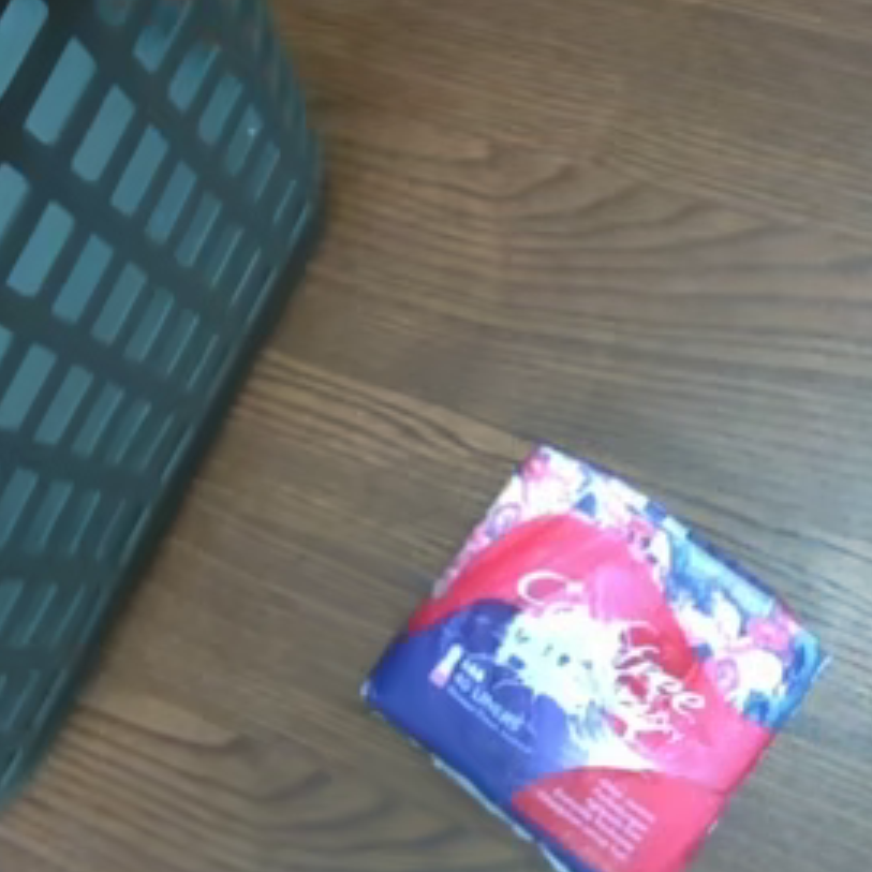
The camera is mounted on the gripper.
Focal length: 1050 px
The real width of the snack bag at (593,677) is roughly 12.8 centimeters.
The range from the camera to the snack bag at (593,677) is 37.0 centimeters.
